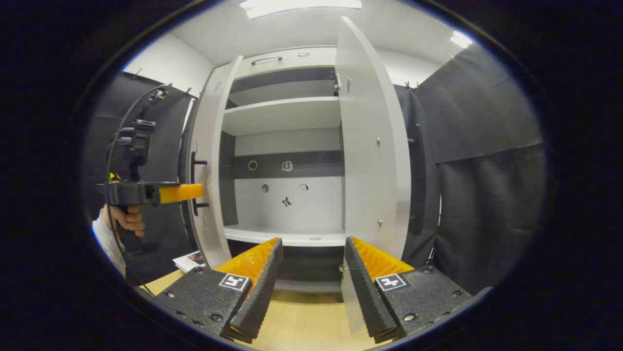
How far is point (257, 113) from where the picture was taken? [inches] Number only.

17.4

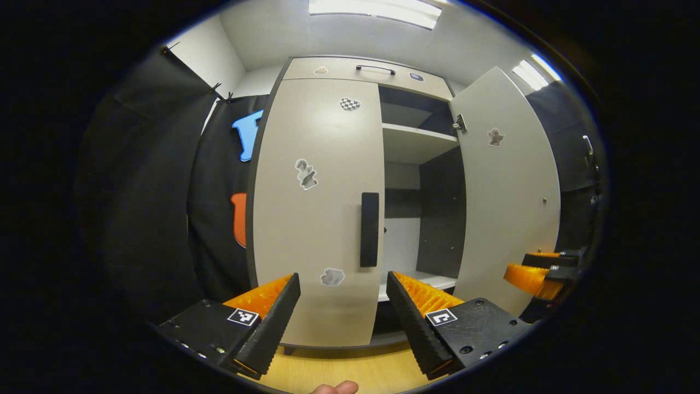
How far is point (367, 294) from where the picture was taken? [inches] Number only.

11.8

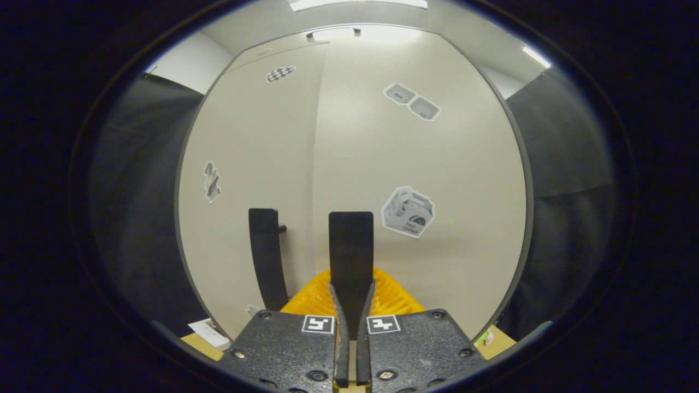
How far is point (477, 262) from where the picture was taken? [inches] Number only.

5.6

